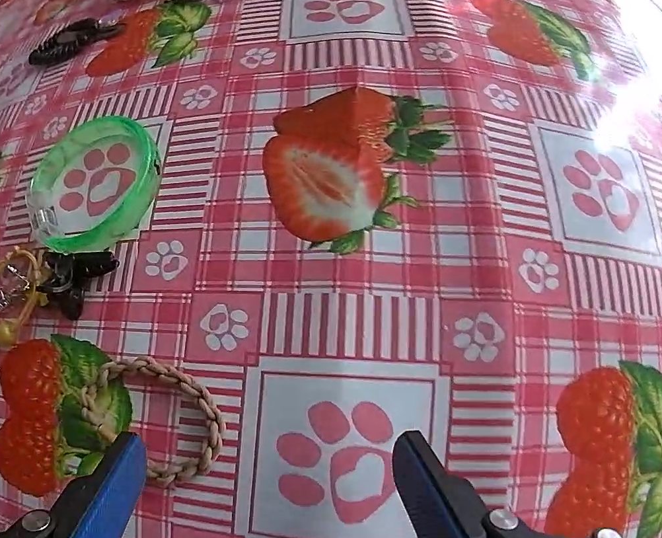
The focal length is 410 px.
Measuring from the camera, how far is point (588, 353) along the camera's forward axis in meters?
0.14

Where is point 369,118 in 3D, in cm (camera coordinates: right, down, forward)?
(2.0, -7.1, 18.2)

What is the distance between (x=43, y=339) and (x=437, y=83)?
23.0cm

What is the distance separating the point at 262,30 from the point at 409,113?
0.345ft

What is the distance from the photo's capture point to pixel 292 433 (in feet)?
0.45

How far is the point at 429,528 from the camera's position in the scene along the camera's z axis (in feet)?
0.26

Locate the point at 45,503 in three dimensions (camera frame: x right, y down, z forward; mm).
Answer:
(-127, 103, 126)

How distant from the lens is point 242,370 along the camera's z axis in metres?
0.15

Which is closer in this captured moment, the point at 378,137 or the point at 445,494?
the point at 445,494

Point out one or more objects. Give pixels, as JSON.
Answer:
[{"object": "glossy tablecloth", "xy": [629, 101]}, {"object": "braided bracelet", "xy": [174, 412]}]

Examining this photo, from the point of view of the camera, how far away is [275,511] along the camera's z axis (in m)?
0.13

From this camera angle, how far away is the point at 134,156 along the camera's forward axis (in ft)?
0.60

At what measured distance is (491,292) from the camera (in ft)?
0.50

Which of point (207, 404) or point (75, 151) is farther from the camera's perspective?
point (75, 151)

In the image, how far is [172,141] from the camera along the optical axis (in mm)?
186

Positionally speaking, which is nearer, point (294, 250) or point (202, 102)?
point (294, 250)

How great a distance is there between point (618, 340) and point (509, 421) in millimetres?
66

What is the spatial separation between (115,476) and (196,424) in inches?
2.45
